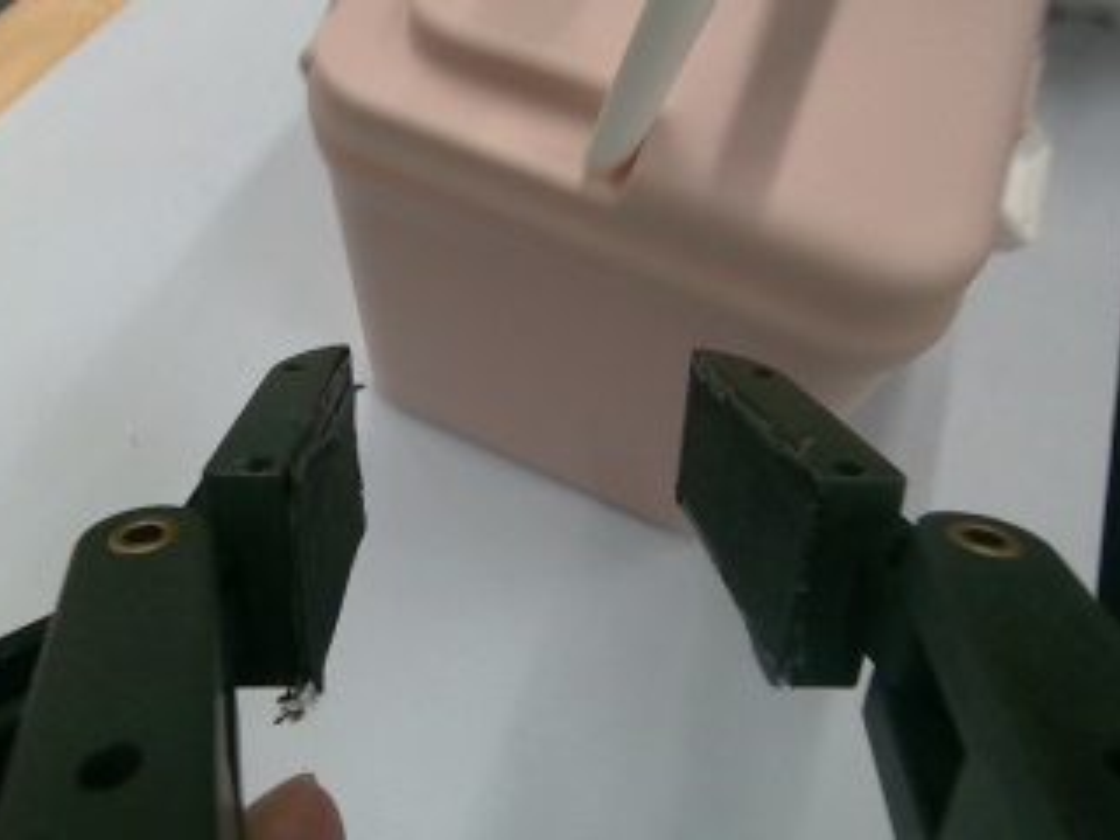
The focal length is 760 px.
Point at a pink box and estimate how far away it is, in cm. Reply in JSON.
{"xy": [785, 239], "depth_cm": 14.4}
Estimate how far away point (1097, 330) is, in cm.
32.3
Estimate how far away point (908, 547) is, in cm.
7.4
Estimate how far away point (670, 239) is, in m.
0.154
